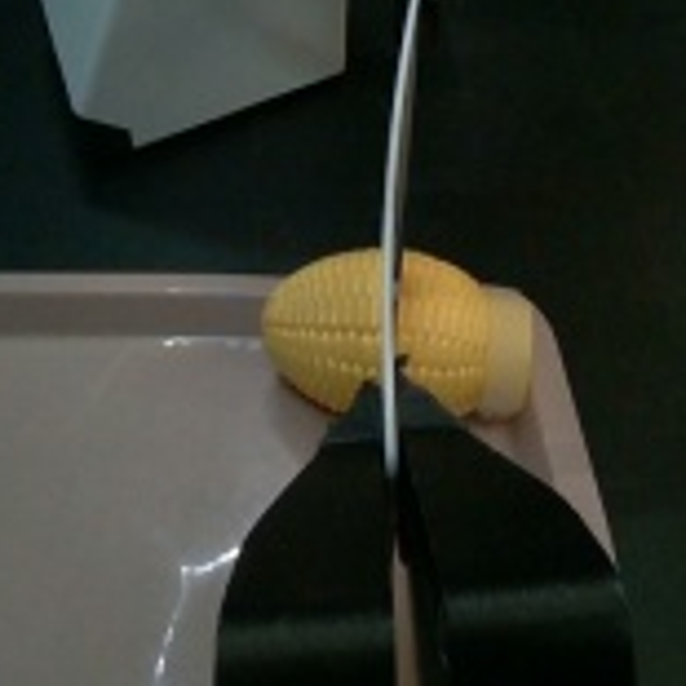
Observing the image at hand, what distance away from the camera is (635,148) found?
24.7 cm

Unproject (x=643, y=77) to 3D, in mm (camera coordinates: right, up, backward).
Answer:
(119, 79, -266)

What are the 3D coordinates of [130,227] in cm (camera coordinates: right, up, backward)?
(-6.7, 2.7, -22.0)

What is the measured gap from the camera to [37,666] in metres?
0.160

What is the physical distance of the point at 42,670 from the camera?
0.159 m

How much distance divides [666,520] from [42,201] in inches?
7.83

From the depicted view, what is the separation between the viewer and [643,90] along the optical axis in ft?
0.860

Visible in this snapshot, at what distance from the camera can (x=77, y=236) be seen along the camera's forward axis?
218 mm

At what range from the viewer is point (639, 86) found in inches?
10.38

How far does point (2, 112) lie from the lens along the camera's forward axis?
9.56 inches

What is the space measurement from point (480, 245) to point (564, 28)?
0.105m

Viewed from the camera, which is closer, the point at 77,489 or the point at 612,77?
the point at 77,489

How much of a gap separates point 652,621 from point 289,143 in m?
0.157

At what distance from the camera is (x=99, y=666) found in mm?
160

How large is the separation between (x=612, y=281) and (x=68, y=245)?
0.170 meters

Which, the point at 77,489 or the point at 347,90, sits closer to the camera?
the point at 77,489

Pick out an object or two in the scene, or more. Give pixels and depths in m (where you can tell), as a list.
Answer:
- salmon-pink board (24, 493): 0.178 m
- corn (400, 325)
